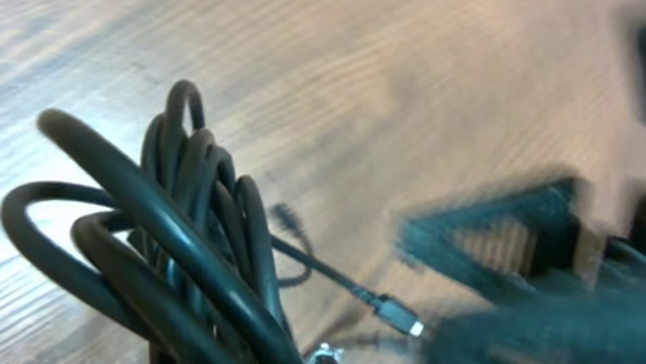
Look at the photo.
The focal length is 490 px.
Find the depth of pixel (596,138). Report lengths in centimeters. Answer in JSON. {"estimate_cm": 57.7}
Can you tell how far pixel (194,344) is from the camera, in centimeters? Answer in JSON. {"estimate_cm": 7.5}
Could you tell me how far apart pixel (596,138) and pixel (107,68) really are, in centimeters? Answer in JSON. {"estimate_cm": 52.2}
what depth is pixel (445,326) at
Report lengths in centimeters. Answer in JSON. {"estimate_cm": 10.9}
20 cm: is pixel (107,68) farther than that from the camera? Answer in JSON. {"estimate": true}
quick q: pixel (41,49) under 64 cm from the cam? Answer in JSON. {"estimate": true}
